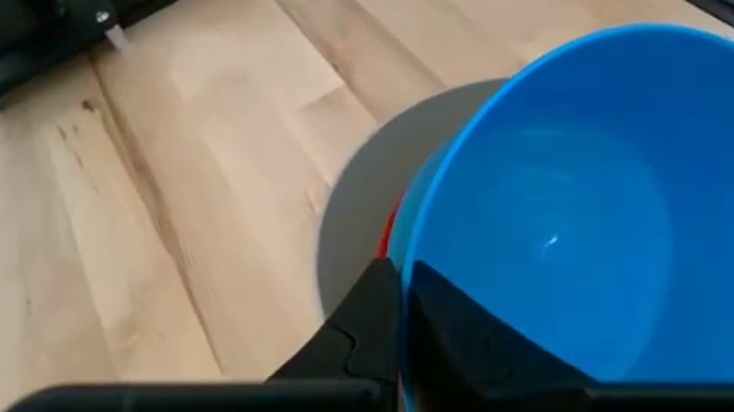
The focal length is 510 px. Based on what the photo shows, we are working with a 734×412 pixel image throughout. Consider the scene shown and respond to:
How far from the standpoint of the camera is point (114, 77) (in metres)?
0.368

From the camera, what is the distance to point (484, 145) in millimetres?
133

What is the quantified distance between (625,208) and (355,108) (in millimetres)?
194

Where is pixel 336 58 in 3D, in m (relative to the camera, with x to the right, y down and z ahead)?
(-0.021, -0.099, 0.338)

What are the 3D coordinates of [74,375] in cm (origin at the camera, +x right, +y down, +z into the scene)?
(-14.6, 8.4, 24.7)

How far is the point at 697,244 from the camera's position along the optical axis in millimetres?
145

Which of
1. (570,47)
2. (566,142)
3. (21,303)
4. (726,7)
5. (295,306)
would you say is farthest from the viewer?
(726,7)

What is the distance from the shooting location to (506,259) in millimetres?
141

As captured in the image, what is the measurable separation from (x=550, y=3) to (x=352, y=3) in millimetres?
137

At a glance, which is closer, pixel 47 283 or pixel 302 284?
pixel 302 284

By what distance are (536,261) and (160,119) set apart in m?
0.278

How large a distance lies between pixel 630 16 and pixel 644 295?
236 millimetres

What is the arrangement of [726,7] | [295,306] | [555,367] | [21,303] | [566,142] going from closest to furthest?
[555,367] < [566,142] < [295,306] < [21,303] < [726,7]

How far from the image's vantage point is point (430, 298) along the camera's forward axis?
8.5cm

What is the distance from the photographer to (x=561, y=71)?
0.119 metres

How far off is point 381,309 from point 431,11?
311 mm

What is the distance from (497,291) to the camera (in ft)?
0.459

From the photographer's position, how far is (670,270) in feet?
0.490

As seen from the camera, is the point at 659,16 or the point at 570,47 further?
the point at 659,16

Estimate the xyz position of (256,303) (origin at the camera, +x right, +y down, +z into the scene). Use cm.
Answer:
(-5.5, 4.9, 25.2)

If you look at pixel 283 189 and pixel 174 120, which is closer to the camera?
pixel 283 189

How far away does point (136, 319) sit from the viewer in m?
0.258

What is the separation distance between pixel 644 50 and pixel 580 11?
23.9 centimetres
